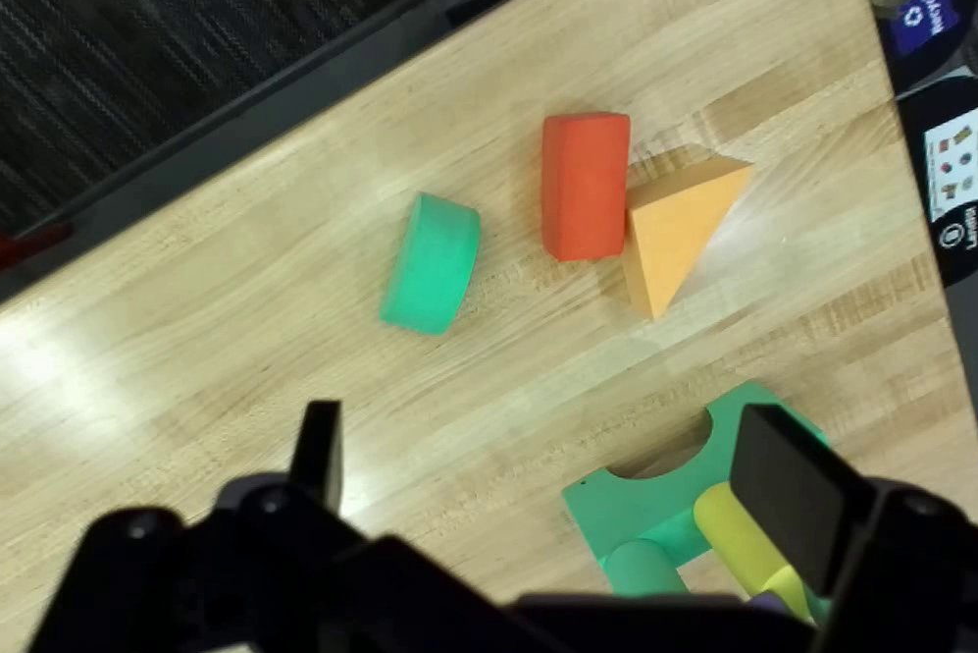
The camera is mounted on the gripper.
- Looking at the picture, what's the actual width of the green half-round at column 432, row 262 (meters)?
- 0.044 meters
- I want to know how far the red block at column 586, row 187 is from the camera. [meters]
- 0.385 meters
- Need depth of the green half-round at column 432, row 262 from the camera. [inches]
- 15.5 inches
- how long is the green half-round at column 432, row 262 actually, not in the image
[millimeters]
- 77 millimeters
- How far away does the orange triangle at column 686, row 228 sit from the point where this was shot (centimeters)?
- 40.2 centimeters
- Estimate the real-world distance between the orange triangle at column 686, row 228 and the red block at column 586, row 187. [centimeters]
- 6.5 centimeters
